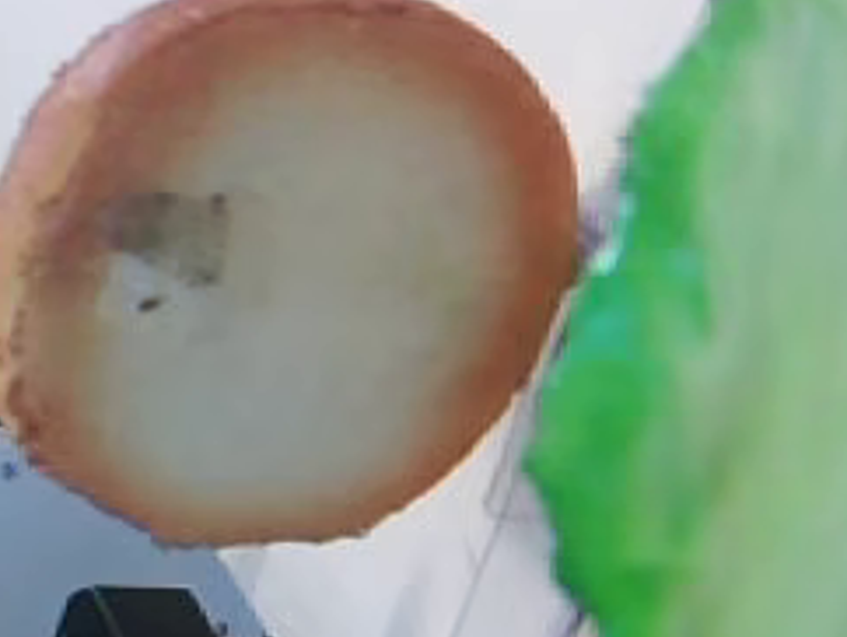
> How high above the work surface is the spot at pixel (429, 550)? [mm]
approx. 0 millimeters
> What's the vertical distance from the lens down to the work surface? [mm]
approx. 187 millimeters
